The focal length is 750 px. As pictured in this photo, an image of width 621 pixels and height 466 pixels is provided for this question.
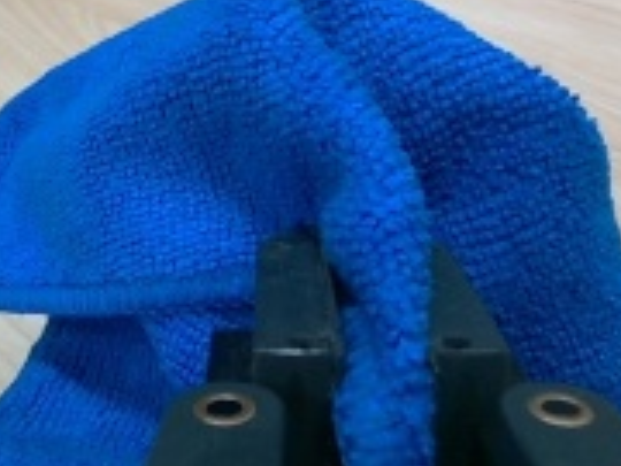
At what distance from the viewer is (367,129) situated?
0.098m

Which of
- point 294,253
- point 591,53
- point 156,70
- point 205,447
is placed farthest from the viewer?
point 591,53

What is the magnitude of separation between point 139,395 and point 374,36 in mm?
95

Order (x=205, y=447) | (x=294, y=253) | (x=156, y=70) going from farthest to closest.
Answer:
(x=156, y=70) → (x=294, y=253) → (x=205, y=447)

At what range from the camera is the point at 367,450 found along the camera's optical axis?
0.076 m

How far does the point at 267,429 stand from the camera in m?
0.067

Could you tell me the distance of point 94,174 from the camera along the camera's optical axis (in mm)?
144

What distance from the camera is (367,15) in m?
0.113

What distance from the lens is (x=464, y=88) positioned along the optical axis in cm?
10.8

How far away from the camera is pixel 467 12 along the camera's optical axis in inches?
12.59

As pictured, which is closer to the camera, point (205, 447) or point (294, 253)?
point (205, 447)

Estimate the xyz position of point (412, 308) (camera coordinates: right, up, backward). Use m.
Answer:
(0.011, -0.009, -0.085)

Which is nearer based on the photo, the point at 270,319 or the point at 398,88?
the point at 270,319

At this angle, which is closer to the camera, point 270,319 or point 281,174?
point 270,319

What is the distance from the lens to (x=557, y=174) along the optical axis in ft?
0.368

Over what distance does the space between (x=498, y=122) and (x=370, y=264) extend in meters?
0.034

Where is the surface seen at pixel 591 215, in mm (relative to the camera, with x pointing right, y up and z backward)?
(42, 3, -115)

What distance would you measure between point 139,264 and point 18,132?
0.064 m

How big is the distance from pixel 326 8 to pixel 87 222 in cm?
6.6

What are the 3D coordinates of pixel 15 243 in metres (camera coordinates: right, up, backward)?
(-0.068, -0.002, -0.170)

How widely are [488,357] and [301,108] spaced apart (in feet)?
0.147

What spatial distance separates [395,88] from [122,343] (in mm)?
90

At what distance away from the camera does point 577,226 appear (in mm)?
114
